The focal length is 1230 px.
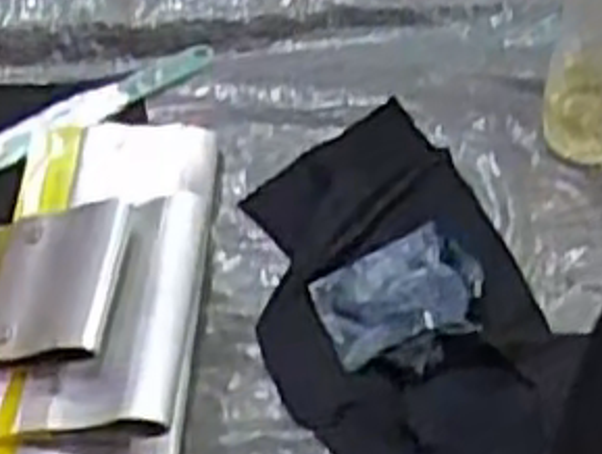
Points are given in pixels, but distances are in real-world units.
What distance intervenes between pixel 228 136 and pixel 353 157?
8.9 cm

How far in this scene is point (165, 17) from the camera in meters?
0.93

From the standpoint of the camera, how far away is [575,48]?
0.81 m

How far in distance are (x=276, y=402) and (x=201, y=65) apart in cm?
27.8

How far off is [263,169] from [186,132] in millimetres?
59

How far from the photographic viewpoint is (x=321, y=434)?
733mm

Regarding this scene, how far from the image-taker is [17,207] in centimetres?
84.6

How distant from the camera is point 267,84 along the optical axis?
2.885 feet

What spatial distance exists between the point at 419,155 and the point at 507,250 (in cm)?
9.5

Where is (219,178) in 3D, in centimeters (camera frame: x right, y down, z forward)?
(-5.5, -3.4, 84.2)

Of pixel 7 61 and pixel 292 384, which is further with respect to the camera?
pixel 7 61

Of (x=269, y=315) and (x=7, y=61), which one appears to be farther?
(x=7, y=61)

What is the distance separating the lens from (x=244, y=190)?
2.765 ft

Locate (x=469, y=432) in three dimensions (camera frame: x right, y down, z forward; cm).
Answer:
(9.9, 12.1, 72.4)

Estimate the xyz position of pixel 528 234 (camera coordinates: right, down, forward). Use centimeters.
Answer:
(14.9, 0.5, 80.3)

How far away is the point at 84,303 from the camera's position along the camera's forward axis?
2.356 feet

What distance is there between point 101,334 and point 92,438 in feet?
0.20

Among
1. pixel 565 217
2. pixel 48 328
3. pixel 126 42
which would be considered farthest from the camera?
pixel 126 42

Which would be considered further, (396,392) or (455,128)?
(455,128)

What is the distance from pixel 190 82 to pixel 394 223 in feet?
0.62

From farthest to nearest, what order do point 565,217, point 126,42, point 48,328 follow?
point 126,42
point 565,217
point 48,328

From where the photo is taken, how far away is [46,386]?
2.360ft

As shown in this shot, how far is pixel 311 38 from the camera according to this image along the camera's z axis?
3.000ft
